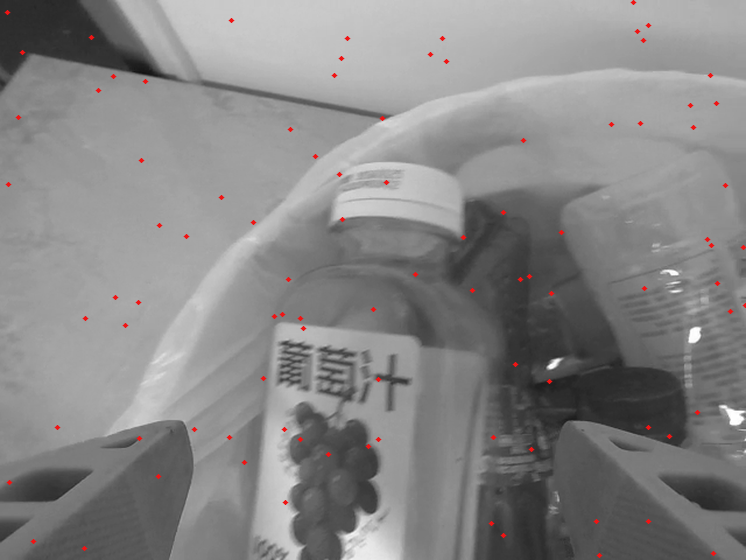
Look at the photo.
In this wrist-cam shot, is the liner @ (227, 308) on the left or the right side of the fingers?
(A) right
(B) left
B
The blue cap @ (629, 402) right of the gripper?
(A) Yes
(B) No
A
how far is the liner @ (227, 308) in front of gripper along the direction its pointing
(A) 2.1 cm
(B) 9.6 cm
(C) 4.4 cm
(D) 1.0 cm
C
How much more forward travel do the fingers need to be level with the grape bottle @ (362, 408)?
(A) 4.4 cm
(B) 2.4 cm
B
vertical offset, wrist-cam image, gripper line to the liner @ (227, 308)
up by 0.5 cm
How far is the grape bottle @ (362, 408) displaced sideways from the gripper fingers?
left by 0.3 cm
